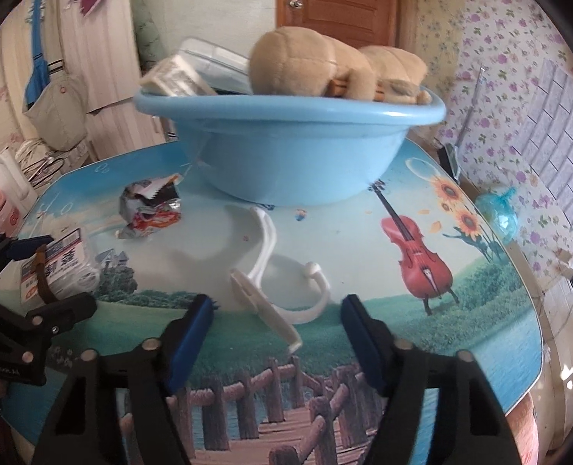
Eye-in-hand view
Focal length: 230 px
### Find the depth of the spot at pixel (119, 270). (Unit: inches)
5.2 in

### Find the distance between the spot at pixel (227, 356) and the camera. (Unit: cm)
10.2 cm

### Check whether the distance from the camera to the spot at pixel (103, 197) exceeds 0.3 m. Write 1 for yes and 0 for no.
0

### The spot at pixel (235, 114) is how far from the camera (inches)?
3.1 in

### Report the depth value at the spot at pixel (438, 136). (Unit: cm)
121.1 cm

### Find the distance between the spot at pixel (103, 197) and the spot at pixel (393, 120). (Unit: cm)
25.9 cm

